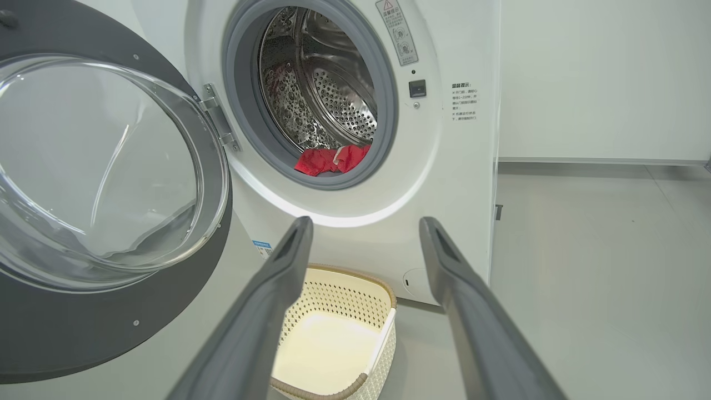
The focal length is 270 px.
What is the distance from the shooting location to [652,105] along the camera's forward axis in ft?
1.952

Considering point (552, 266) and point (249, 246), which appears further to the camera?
point (249, 246)

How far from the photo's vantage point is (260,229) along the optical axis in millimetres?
596

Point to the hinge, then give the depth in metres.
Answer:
[219,119], 0.440 metres

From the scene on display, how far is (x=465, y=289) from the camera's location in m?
0.069

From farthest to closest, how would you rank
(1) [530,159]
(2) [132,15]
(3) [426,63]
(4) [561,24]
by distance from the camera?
(1) [530,159] → (4) [561,24] → (2) [132,15] → (3) [426,63]

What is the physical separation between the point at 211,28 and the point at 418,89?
30.0 cm

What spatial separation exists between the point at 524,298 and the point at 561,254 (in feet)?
0.484

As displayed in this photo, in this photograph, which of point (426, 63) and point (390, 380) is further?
point (390, 380)

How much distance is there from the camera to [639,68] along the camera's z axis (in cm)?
56.7

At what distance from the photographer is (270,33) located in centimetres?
43.4

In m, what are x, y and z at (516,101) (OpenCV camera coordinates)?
(0.422, -0.254, 0.701)

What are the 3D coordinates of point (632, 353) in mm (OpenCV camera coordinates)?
(402, 223, 369)

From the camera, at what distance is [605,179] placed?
71.5 centimetres

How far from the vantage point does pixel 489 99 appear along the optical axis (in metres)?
0.280

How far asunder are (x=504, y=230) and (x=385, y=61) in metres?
0.517

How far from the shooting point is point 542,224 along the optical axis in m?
0.634

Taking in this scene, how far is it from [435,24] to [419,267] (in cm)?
34.5
